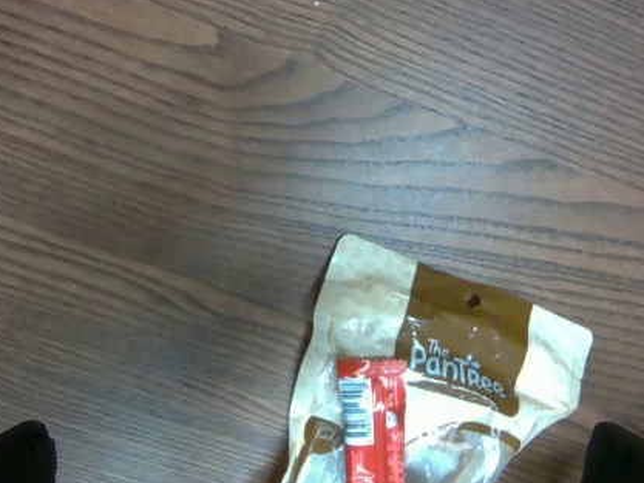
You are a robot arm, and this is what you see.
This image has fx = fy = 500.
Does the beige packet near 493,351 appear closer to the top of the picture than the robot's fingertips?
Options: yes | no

yes

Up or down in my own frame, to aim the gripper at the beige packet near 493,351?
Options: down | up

down

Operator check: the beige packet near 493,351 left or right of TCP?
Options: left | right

right

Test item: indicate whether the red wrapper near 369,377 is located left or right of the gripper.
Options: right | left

right

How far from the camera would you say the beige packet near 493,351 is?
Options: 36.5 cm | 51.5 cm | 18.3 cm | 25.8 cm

25.8 cm

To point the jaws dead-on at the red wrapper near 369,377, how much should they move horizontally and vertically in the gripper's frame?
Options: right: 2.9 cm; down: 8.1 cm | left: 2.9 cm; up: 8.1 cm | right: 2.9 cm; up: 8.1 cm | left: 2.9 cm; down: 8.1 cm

right: 2.9 cm; down: 8.1 cm

